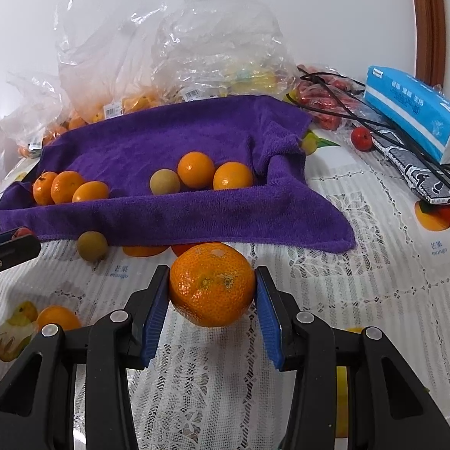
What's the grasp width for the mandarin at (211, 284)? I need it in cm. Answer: about 4.1 cm
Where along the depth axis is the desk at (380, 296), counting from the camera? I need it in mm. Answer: about 113 mm
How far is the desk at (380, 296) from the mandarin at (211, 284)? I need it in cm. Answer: about 10.7 cm
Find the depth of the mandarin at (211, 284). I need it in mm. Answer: about 99 mm
